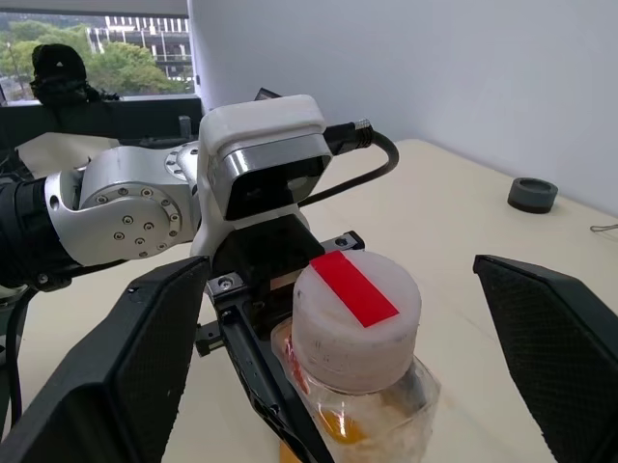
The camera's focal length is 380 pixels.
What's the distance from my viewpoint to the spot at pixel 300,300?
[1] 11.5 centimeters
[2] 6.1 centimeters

1

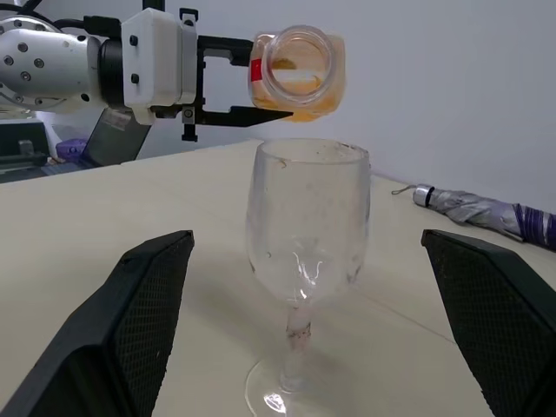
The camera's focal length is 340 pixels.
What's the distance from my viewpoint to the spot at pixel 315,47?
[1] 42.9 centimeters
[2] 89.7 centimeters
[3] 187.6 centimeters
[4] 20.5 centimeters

4

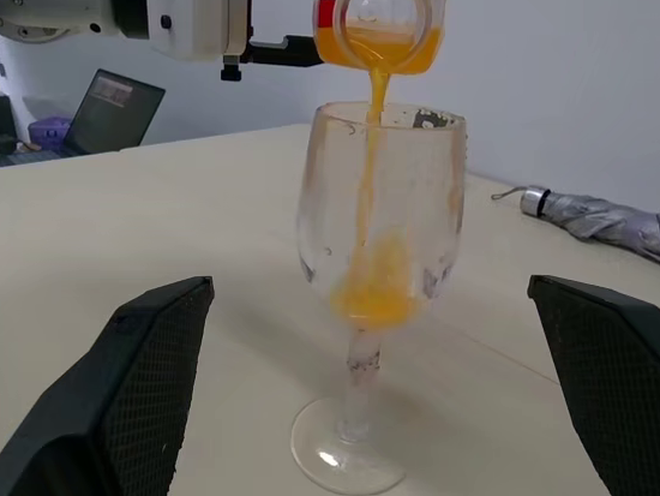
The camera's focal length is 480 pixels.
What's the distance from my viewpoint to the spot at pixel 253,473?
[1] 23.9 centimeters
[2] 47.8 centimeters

1

